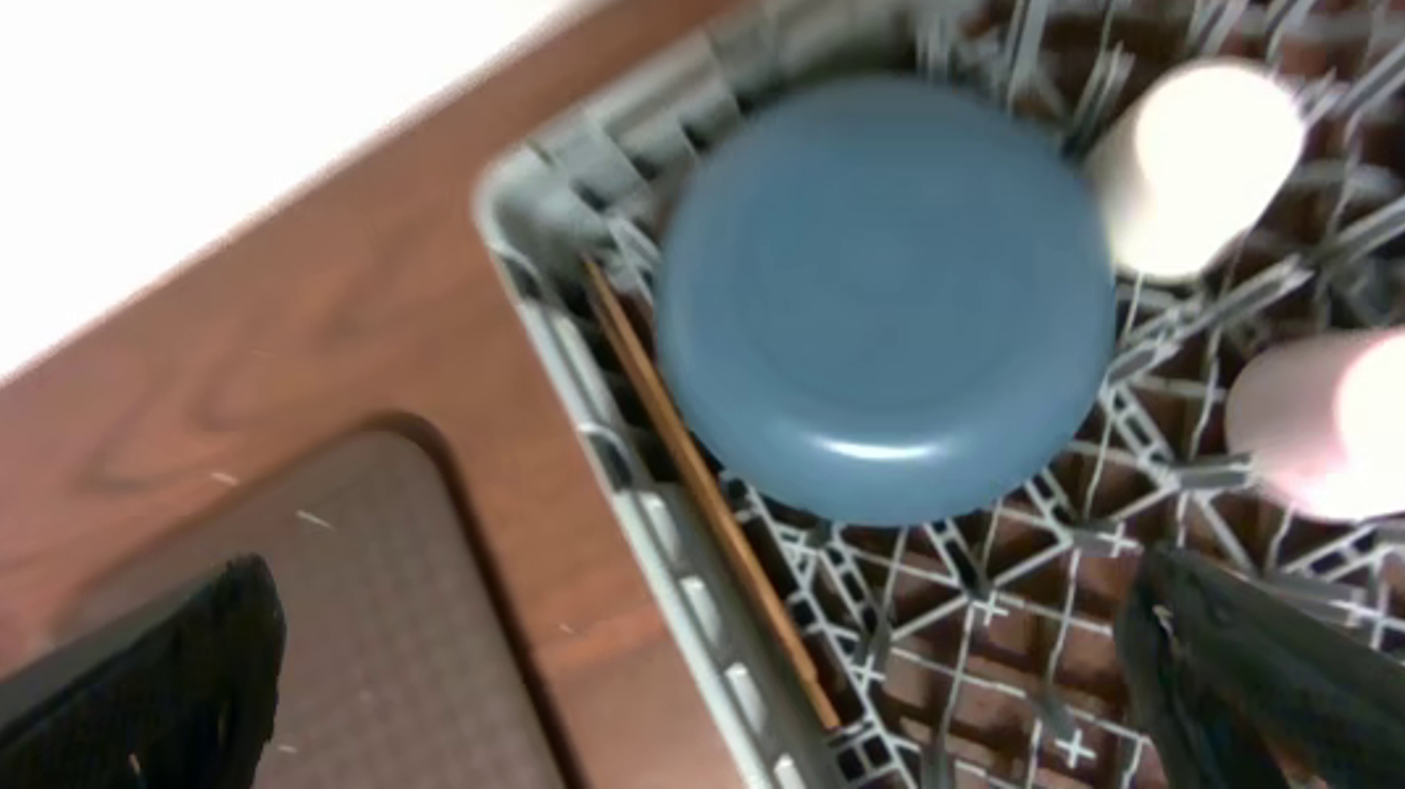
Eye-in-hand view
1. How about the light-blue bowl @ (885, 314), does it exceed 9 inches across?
nope
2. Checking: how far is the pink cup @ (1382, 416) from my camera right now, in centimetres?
28 centimetres
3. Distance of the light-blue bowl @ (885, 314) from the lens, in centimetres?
33 centimetres
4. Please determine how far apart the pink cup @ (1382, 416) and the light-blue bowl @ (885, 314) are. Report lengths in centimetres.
17 centimetres
